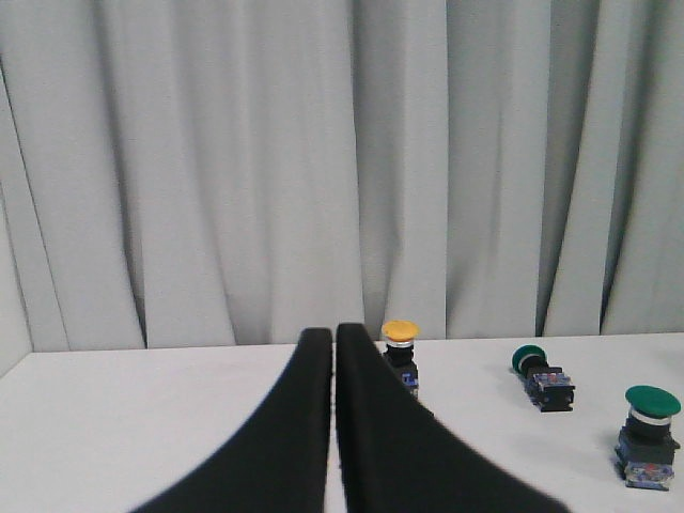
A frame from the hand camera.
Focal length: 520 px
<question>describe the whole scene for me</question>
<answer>A white table stands in front of pale grey curtains, with three dark-bodied parts that look like push-buttons on it, one with a yellow-orange cap and two with green caps. Two of them stand up and one green-capped one lies on its side. Dark gripper fingers reach in from the bottom of the frame.</answer>
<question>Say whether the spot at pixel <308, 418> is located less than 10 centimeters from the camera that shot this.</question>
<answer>Yes</answer>
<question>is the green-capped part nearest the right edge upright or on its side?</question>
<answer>upright</answer>
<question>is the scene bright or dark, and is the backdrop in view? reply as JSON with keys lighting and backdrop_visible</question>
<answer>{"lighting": "bright", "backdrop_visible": true}</answer>
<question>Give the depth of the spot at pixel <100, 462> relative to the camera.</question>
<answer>46.9 centimeters</answer>
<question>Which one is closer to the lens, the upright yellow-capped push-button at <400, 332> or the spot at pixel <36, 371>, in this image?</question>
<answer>The upright yellow-capped push-button at <400, 332></answer>
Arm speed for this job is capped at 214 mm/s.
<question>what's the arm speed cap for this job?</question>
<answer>The arm speed is capped at 214 mm/s.</answer>
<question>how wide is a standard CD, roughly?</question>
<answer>12 cm across</answer>
